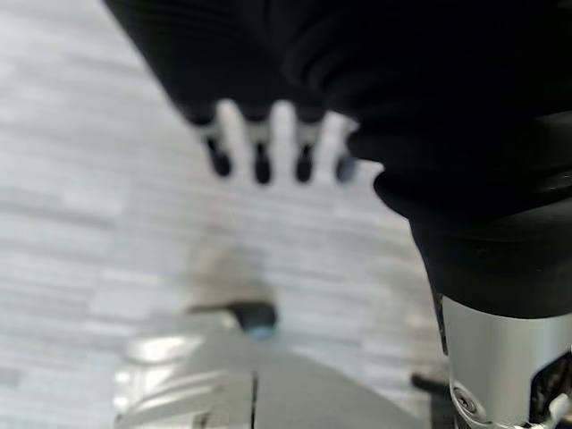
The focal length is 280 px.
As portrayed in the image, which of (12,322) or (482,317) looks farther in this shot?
(12,322)

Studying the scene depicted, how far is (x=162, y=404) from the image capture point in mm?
189

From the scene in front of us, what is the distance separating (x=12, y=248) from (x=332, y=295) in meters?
0.635

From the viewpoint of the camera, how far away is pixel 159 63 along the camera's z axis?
0.276 feet

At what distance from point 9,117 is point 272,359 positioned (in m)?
0.793

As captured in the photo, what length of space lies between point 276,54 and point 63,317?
637 millimetres

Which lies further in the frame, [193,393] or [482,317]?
[193,393]

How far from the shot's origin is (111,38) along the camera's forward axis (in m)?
0.712

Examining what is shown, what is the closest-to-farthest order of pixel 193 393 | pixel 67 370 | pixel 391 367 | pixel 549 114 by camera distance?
pixel 549 114 < pixel 193 393 < pixel 67 370 < pixel 391 367

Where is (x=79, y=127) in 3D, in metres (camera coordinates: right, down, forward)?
(-0.477, -0.232, 0.631)

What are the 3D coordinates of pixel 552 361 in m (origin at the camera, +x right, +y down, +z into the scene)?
(0.096, 0.048, 0.103)

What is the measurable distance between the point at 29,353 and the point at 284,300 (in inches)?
18.19

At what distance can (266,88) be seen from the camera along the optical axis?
9.7 cm

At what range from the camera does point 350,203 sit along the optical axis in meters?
0.692

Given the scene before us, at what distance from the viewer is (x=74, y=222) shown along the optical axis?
0.568 meters

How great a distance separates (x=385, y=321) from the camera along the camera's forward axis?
62.5 cm

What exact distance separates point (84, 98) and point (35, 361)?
0.563 m

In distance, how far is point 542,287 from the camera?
0.268ft

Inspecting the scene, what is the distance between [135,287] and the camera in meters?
0.553

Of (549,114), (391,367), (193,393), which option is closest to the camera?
(549,114)

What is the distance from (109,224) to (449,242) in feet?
2.133

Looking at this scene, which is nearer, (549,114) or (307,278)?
(549,114)

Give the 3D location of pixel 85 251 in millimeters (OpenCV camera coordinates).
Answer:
(-408, 42, 555)
